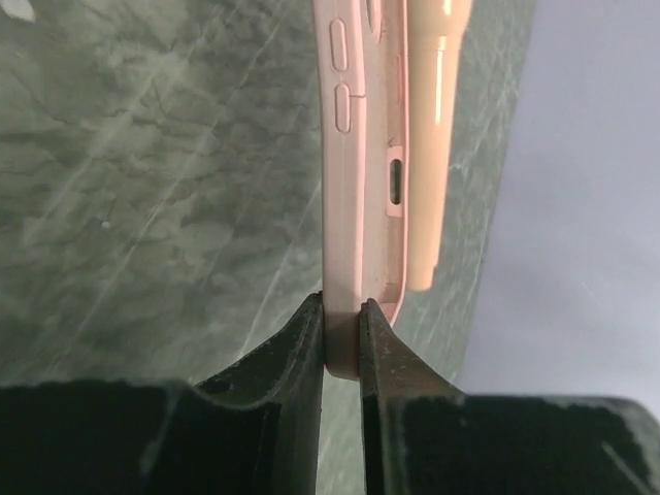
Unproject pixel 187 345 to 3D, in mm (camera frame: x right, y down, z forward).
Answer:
(-57, 39, 182)

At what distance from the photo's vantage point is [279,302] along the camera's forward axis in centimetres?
22.9

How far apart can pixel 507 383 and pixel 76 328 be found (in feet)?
1.985

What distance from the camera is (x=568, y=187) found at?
0.606 m

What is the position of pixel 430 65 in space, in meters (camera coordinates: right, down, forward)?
(0.062, -0.111, 0.267)

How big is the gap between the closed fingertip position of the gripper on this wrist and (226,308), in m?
0.070

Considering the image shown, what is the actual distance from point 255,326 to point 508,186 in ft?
1.781

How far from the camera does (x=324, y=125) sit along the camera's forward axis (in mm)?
109

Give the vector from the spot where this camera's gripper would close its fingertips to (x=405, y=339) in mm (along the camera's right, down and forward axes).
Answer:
(64, 65, 249)

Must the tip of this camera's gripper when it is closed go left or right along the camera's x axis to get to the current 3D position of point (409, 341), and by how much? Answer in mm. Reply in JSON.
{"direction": "right", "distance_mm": 69}

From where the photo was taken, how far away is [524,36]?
1.924 ft

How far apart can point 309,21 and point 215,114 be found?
0.075 meters

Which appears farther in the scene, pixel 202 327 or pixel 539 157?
pixel 539 157

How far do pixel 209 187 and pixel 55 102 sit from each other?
2.39 inches

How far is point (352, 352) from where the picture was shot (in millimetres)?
127

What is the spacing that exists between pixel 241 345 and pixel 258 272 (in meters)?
0.035

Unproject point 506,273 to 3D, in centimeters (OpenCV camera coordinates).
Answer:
(26.0, 3.9, 63.5)

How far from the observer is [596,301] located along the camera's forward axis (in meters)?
0.573

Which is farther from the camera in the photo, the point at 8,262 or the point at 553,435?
the point at 8,262

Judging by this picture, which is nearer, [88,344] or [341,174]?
[341,174]

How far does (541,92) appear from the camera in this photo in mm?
639

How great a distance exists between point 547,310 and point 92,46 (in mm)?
619

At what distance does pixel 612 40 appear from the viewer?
0.598m

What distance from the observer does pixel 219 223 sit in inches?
7.30

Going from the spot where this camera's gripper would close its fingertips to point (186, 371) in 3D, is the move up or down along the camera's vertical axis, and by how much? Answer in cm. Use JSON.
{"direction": "down", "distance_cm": 3.2}

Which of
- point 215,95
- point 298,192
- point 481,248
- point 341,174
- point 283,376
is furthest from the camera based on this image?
point 481,248

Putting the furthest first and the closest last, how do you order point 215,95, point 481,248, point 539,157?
point 539,157 → point 481,248 → point 215,95
